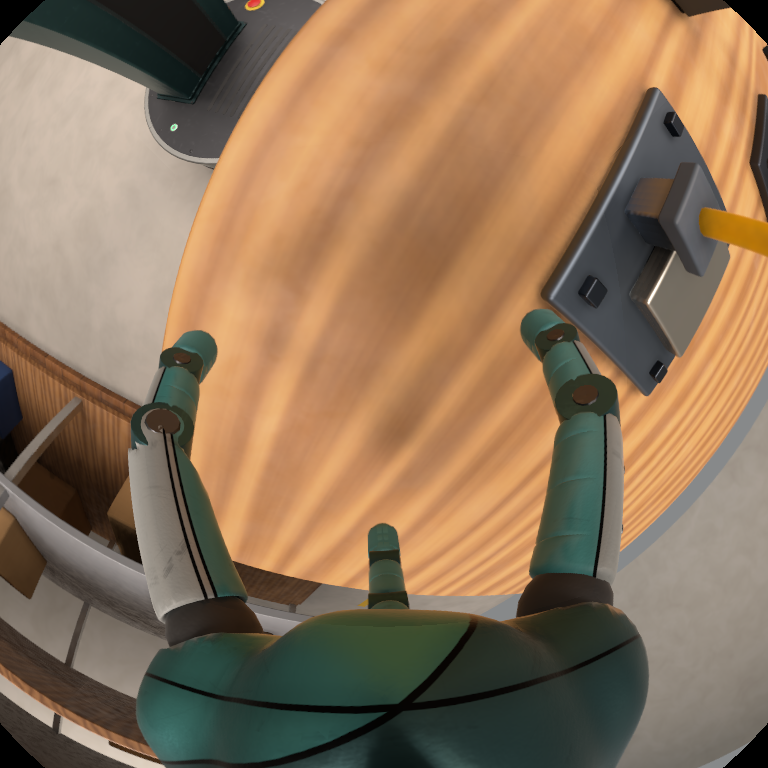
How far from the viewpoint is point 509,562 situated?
373 mm

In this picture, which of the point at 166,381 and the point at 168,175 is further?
the point at 168,175

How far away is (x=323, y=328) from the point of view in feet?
0.588

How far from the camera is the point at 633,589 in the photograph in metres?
2.825

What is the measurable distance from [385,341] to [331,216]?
0.081 metres

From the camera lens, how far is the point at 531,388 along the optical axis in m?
0.216

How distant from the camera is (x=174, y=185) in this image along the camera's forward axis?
2.208ft

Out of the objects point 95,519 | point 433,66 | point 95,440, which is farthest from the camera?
point 95,519

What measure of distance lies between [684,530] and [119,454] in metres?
6.017

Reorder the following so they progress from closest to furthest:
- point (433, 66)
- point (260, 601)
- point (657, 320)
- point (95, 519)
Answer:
point (433, 66) → point (657, 320) → point (95, 519) → point (260, 601)

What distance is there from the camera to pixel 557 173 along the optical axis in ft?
0.455

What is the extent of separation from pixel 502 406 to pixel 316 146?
0.696ft

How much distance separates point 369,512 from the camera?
0.270 meters

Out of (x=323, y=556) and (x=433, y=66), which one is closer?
(x=433, y=66)

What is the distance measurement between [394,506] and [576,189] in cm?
29.1

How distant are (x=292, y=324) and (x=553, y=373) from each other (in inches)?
5.63

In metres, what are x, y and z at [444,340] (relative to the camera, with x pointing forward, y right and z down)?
(0.191, 0.038, -0.027)

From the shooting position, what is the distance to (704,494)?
2.465 metres

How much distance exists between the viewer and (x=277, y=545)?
0.956 feet

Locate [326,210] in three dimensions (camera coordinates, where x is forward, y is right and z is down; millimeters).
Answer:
(145, -31, -93)

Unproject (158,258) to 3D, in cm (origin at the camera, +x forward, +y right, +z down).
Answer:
(78.2, -75.5, -42.0)

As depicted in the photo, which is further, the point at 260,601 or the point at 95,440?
the point at 260,601

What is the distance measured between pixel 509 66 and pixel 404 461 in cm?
29.1
